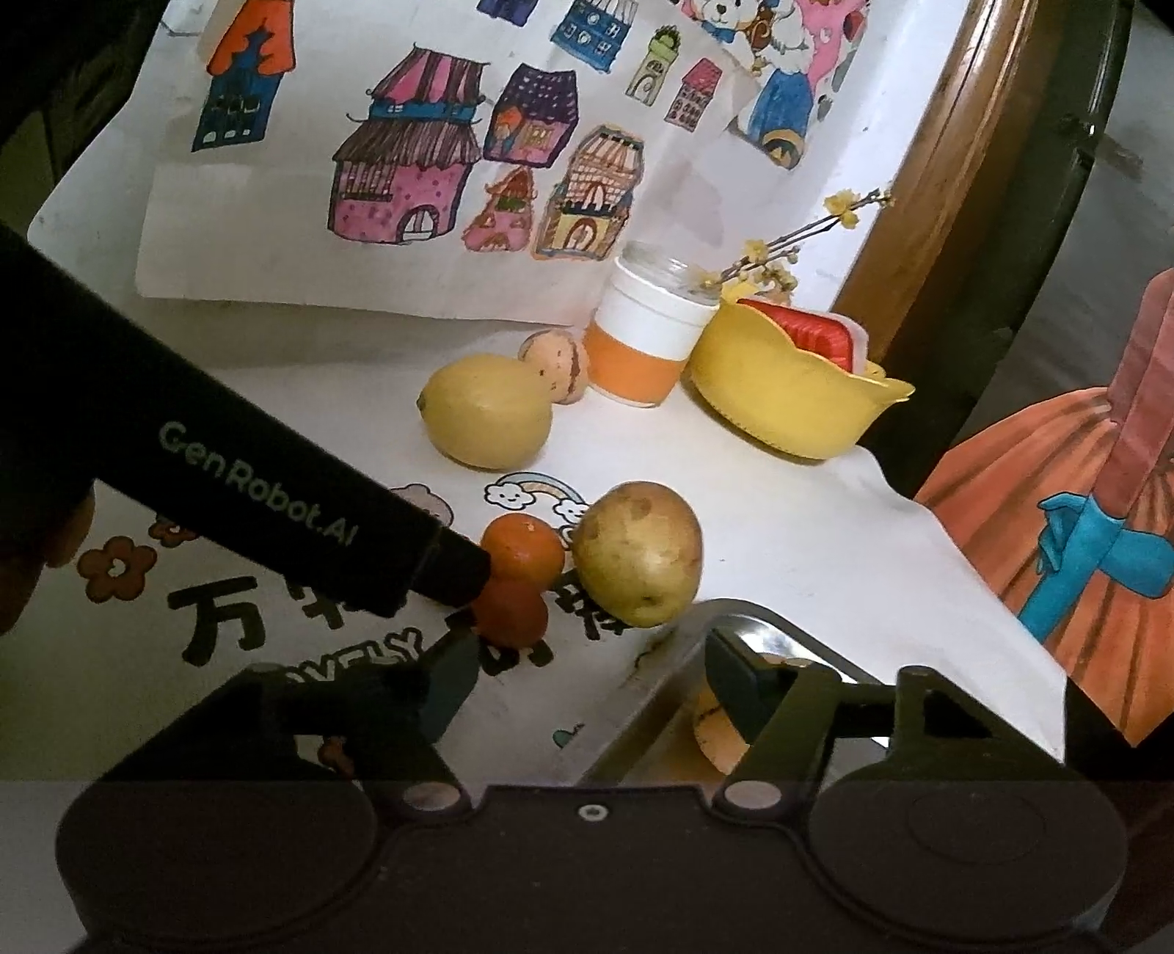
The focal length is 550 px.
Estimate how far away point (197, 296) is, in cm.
19.3
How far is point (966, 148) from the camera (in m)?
0.371
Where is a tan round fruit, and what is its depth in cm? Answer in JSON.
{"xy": [486, 415], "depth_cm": 23.6}
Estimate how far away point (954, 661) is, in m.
0.294
